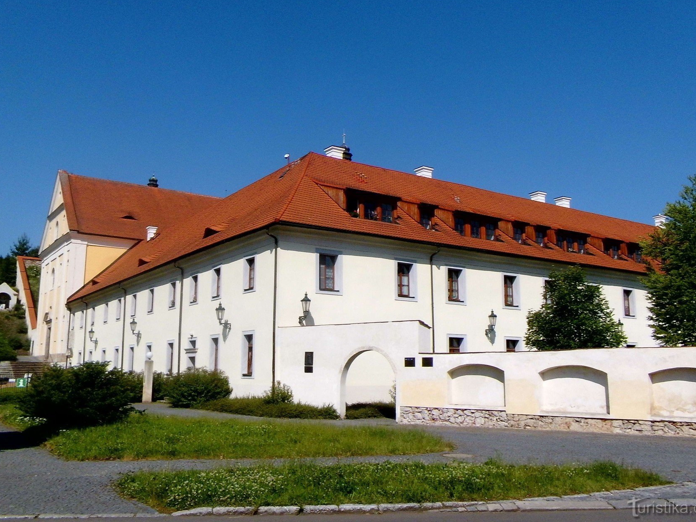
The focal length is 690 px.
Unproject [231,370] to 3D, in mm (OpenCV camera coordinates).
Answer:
(-4712, 4420, 27820)

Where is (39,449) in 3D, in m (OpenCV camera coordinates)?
(-6.24, 3.80, 13.91)

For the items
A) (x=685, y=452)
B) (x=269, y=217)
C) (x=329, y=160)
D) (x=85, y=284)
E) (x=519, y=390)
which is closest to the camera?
(x=685, y=452)

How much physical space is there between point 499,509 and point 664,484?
309 cm

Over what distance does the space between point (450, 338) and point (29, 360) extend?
3739 centimetres

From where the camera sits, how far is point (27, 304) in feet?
209

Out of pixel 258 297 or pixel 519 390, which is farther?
pixel 258 297

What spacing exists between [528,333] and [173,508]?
23361 millimetres

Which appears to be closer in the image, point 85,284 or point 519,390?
point 519,390

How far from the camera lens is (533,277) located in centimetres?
3425

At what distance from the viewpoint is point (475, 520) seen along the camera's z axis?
25.9 feet

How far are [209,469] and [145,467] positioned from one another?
4.36 feet

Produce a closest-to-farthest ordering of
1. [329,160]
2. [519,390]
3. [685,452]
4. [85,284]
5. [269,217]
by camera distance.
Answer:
[685,452] < [519,390] < [269,217] < [329,160] < [85,284]

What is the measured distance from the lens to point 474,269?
31.8 m

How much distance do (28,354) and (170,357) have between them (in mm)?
32659

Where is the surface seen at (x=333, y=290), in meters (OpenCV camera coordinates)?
(-0.57, 1.16, 27.07)

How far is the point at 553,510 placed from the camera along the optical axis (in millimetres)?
8548

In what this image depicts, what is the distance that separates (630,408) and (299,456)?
9875 millimetres

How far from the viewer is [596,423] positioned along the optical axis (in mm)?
18444

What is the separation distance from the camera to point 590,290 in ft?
91.0

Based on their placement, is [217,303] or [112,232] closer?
[217,303]

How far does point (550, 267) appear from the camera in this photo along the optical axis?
1368 inches

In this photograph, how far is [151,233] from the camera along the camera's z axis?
164 feet
